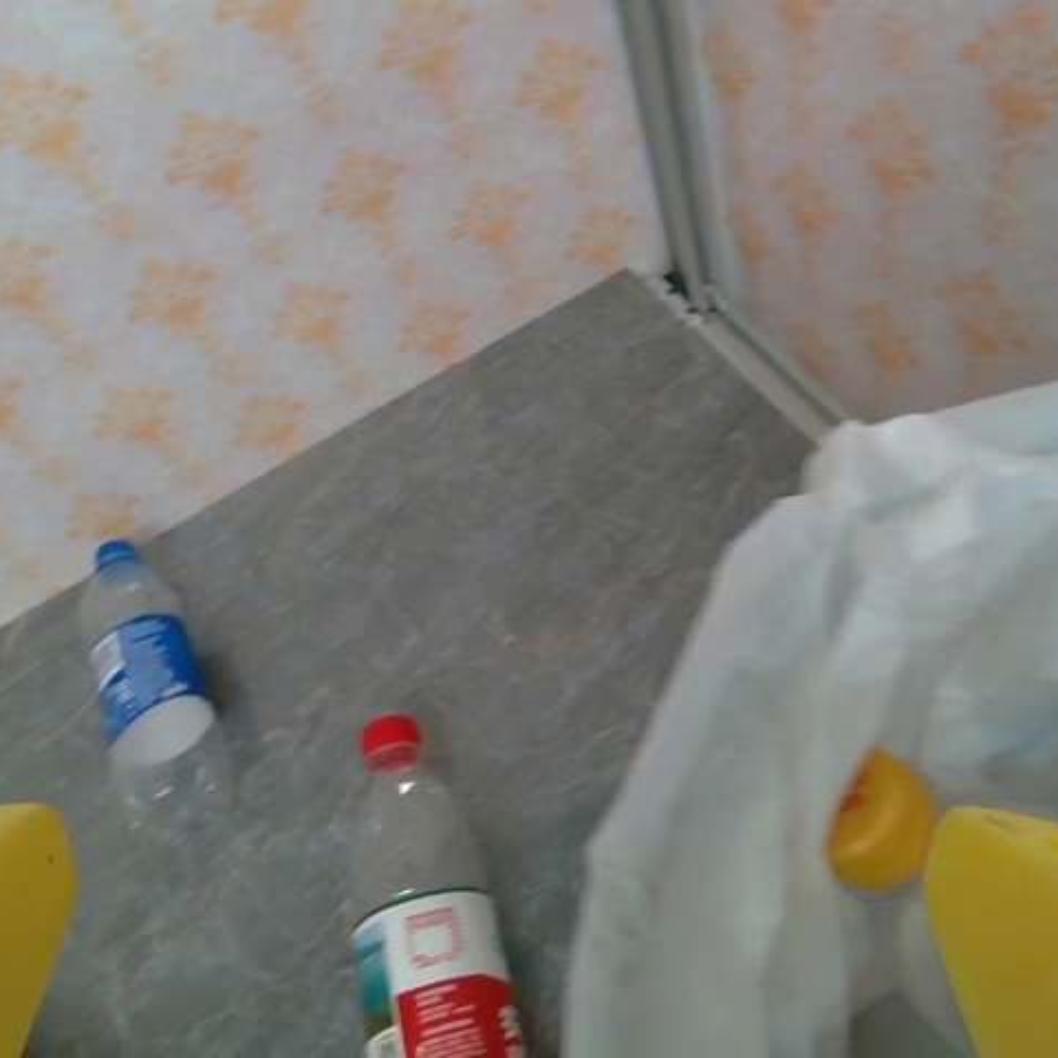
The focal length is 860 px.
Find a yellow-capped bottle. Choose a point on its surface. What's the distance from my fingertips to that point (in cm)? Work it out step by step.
Where the fingertips would meet: at (499, 845), depth ≈ 9.3 cm
Yellow-capped bottle: at (878, 823), depth ≈ 17.8 cm
Ahead = object depth - fingertip depth = 17.8 - 9.3 = 8.5 cm
Right of the fingertips ≈ 7.9 cm
Down from the fingertips ≈ 2.8 cm
Distance = √(ahead² + right² + down²) = √(8.5² + 7.9² + 2.8²) = 11.9 cm
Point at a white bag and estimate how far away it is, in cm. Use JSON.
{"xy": [929, 640], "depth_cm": 15.5}
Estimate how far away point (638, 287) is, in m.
0.66
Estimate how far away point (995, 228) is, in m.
0.38
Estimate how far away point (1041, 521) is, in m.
0.15
